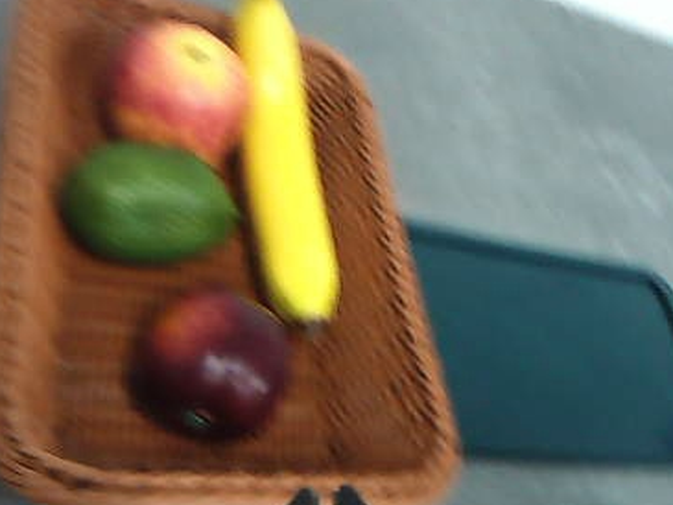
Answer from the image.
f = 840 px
(1) Report the depth value at the flat dark tray at (563, 356).
Solution: That's 52.5cm.
(2) Report the depth value at the brown wicker basket at (58, 349).
Solution: That's 35.7cm.
(3) Report the depth value at the green oval fruit at (150, 201).
Solution: That's 37.1cm.
